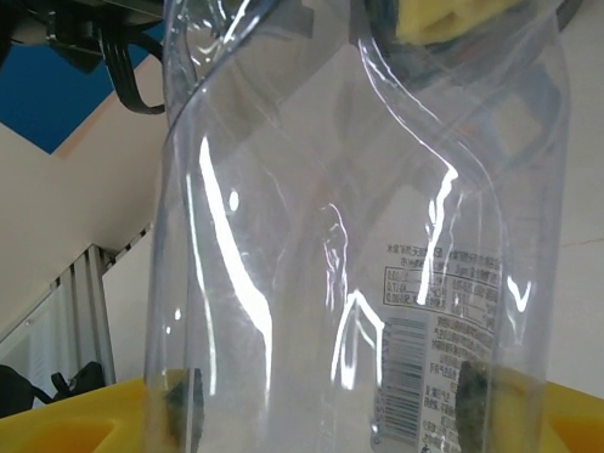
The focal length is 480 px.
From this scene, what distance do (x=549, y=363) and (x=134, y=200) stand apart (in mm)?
575

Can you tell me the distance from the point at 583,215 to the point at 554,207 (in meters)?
0.019

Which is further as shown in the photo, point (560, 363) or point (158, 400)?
point (560, 363)

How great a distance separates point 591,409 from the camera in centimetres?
7.0

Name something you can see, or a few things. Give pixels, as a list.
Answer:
- clear wall (346, 235)

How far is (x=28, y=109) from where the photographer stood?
1.846 ft

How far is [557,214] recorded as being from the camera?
30.5 cm

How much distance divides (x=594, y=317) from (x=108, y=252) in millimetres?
631

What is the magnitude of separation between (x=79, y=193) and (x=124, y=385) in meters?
0.627

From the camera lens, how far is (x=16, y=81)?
1.775 ft

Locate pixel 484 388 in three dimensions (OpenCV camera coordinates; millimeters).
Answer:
(31, 27, 79)

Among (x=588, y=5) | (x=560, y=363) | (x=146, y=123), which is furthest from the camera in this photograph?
(x=146, y=123)

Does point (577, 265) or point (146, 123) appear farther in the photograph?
point (146, 123)

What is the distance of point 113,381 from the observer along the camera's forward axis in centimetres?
50.5

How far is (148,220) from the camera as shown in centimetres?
71.2

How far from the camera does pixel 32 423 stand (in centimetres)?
7.0

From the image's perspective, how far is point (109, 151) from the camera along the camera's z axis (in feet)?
2.070

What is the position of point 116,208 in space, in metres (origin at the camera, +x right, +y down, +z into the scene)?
(-0.262, -0.026, 0.682)
